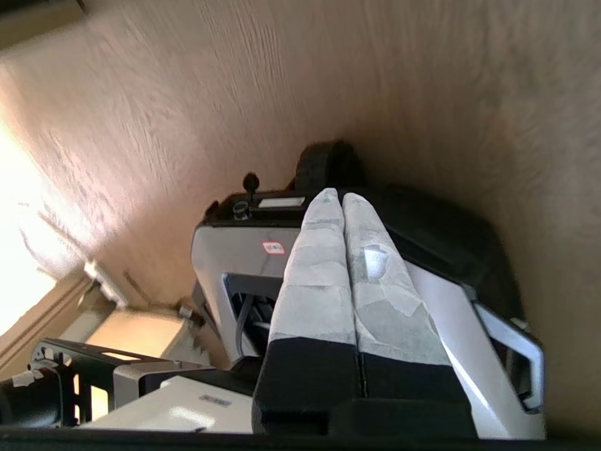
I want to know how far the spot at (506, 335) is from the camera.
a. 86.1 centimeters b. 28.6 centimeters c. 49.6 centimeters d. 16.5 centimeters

c.

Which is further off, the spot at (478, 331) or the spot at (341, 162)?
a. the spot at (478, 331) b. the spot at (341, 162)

b.

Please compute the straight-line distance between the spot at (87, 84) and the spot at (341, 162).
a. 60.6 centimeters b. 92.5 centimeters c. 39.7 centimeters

a.

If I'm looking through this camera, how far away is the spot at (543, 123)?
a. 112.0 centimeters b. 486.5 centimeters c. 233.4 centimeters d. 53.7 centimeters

d.

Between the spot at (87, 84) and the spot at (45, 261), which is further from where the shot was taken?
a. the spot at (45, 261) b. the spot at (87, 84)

a.

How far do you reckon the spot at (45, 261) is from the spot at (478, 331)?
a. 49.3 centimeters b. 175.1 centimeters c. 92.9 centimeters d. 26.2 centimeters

b.

